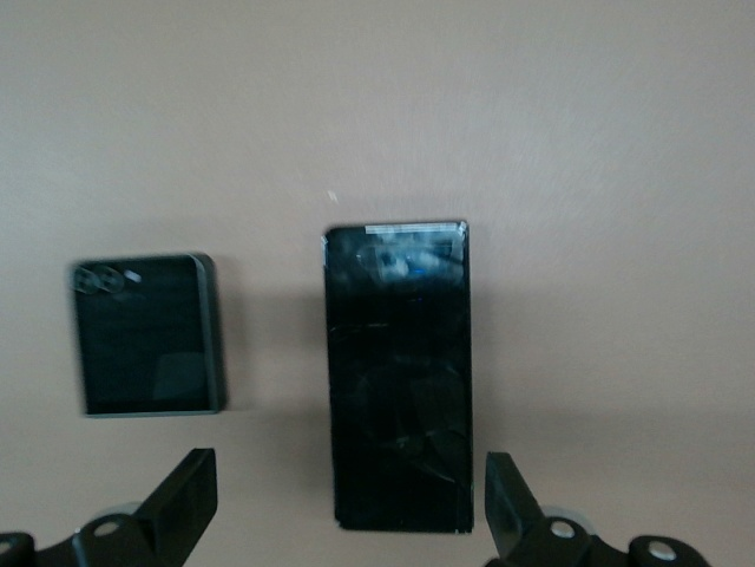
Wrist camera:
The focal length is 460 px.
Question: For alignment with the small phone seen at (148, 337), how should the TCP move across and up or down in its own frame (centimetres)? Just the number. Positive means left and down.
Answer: 11, -3

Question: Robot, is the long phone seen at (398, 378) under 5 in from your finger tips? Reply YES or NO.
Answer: YES

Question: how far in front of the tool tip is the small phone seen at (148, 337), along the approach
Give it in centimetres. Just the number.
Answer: 7

